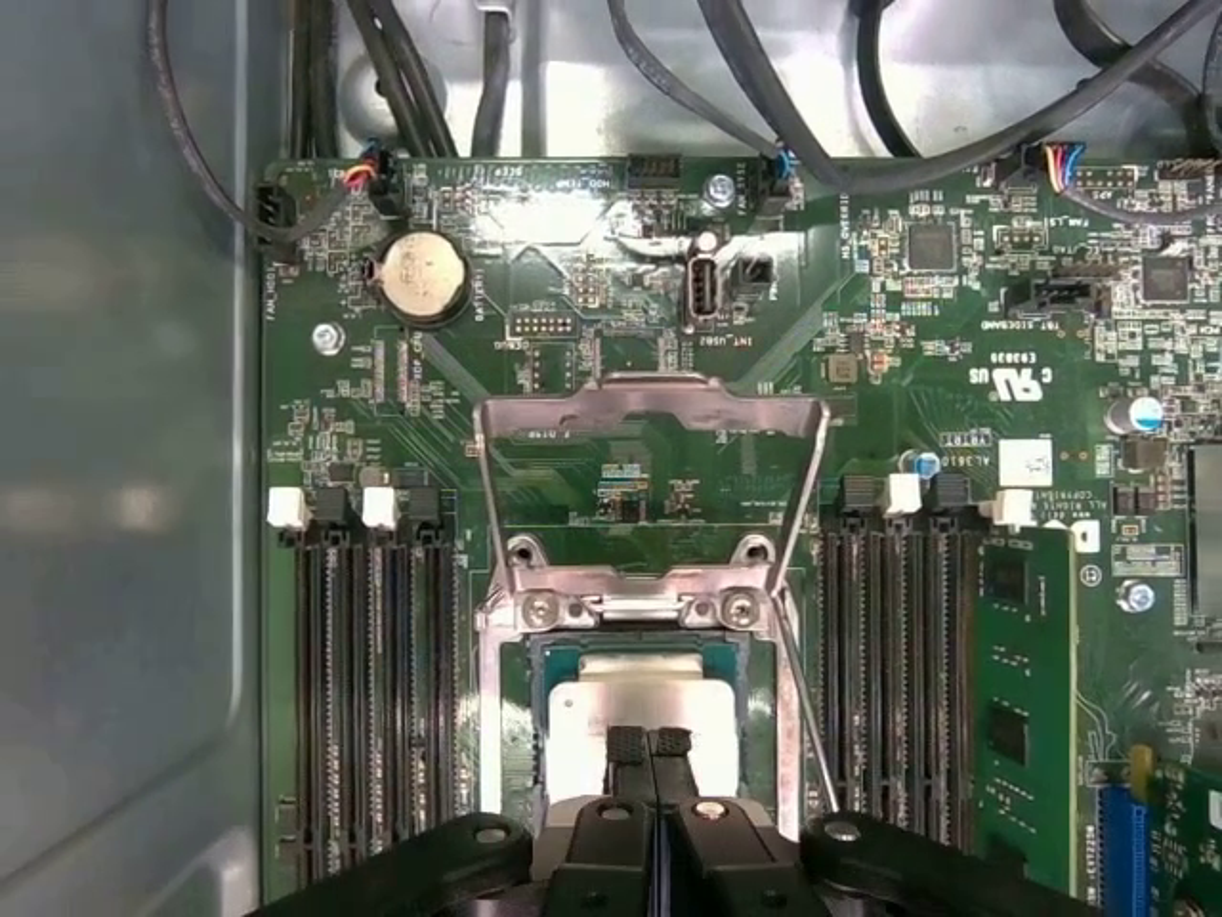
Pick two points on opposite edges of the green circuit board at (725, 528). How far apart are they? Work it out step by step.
Actual size ~ 20.3 cm
Edges: (337, 526), (1192, 532)
Size in the image = sqrt((1192 - 337)**2 + (532 - 526)**2) = 855 px
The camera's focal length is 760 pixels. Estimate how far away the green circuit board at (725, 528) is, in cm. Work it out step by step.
Distance = focal length * actual size / size in the image = 760 * 20.3 / 855 = 18.0 cm
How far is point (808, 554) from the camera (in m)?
0.18
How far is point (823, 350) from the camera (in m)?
0.18
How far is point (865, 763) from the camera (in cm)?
17.8
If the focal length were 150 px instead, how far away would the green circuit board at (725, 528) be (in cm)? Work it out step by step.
Distance = focal length * actual size / size in the image = 150 * 20.3 / 855 = 3.6 cm
